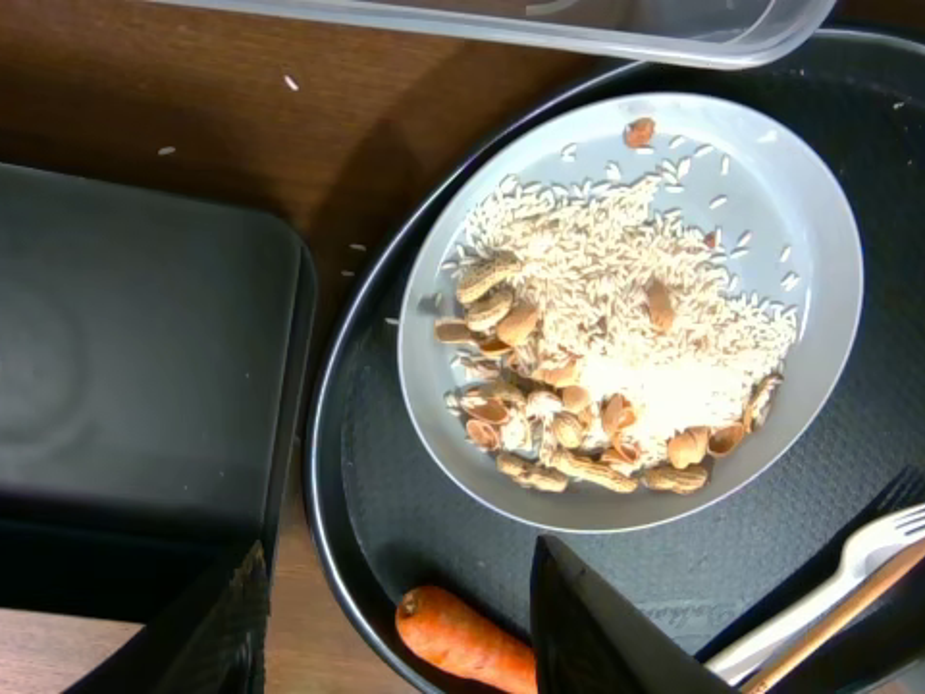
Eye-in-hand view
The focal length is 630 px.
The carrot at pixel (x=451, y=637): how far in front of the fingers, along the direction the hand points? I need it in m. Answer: Roughly 0.135 metres ahead of the tips.
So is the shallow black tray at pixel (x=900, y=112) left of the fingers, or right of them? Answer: Looks like right.
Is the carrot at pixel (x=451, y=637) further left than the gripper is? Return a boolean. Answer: False
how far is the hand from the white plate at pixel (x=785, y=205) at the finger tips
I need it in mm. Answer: The fingertips are 230 millimetres from the white plate at pixel (x=785, y=205).
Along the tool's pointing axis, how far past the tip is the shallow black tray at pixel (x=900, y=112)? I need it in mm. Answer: Roughly 186 millimetres.
